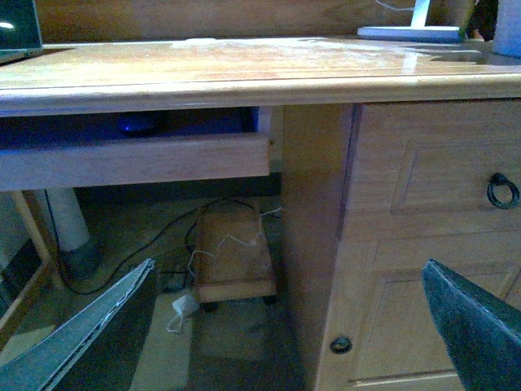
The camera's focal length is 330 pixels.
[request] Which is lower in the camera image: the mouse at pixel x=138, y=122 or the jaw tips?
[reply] The jaw tips.
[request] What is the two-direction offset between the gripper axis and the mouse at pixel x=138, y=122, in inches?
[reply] Left: 5.4 in, down: 1.2 in.
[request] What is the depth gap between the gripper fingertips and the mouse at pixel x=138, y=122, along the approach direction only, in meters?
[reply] 0.259 m.
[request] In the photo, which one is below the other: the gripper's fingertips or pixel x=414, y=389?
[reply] Pixel x=414, y=389.
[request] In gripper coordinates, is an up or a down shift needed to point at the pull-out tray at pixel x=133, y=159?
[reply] Down.
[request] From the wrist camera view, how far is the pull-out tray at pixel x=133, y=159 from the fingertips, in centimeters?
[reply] 28.3 cm.
